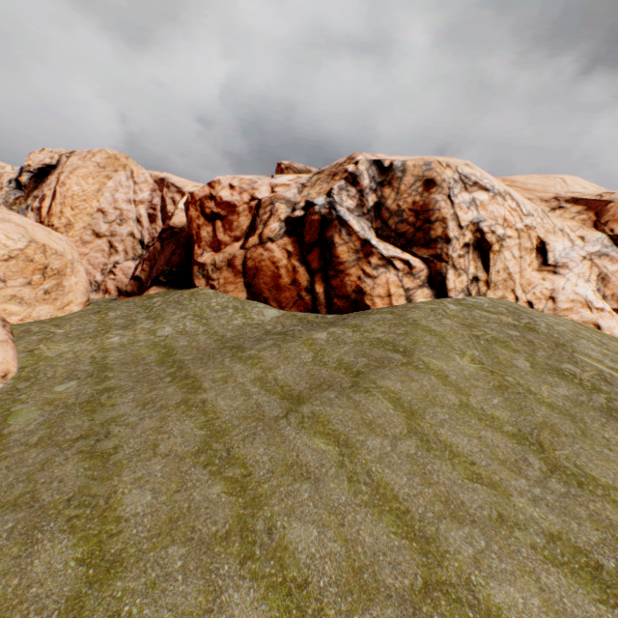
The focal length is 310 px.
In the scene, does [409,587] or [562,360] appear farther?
[562,360]

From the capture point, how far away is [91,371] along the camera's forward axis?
15805 mm

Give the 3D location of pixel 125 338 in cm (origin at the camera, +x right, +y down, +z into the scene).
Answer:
(-1201, 192, 2017)

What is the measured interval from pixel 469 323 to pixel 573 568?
45.0ft

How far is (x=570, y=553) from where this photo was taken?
7.25 m

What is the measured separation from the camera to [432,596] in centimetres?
603

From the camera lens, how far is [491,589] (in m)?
6.32

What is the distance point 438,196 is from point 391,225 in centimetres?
403

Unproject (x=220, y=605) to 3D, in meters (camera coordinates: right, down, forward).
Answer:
(-1.61, 5.42, 5.64)

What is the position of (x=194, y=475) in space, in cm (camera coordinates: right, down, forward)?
(-316, 460, 854)

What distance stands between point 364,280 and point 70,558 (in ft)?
67.4

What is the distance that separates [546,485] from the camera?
357 inches

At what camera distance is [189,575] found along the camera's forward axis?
6098 mm

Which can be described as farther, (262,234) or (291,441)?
(262,234)

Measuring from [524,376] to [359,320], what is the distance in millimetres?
9005

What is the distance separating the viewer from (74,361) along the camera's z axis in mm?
16922

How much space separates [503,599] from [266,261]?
23124mm

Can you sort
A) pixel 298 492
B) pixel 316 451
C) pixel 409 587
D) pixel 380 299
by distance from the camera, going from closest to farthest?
pixel 409 587, pixel 298 492, pixel 316 451, pixel 380 299

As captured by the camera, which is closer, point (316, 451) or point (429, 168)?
point (316, 451)

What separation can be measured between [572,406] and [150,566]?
51.5 ft

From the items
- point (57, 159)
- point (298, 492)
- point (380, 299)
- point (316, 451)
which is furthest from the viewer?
point (57, 159)

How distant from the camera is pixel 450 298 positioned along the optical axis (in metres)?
23.0

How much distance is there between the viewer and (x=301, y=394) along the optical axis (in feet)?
40.7
